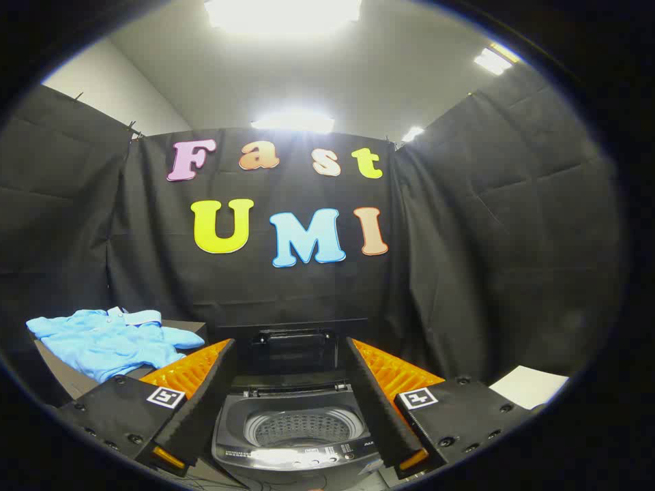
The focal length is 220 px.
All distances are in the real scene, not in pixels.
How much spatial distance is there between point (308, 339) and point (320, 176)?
3.337 ft

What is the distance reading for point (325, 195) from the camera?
1155 mm

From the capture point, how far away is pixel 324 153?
1274mm

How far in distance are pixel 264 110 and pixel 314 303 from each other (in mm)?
3005

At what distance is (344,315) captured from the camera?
991 mm

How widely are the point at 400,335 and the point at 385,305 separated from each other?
0.750 feet

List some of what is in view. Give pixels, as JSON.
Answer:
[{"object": "small grey washing machine", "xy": [292, 437]}, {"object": "light blue shirt", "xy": [111, 341]}, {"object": "dark table", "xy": [66, 386]}]

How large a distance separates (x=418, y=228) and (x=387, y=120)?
100.98 inches

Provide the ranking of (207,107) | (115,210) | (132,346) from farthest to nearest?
(207,107), (115,210), (132,346)

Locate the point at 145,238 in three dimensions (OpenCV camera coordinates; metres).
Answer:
(-0.868, -0.053, 0.817)

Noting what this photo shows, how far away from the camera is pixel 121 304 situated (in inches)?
26.85

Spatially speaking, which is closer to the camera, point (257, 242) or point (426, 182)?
point (257, 242)

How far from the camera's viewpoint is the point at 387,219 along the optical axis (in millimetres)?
1222

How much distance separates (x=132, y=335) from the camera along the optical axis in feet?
0.740

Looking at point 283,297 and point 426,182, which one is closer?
point 283,297

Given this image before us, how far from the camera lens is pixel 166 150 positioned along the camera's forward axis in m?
0.968

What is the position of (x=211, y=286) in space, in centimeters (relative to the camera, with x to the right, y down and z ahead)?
(-50.8, 20.5, 87.8)

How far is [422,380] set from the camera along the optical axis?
89 mm
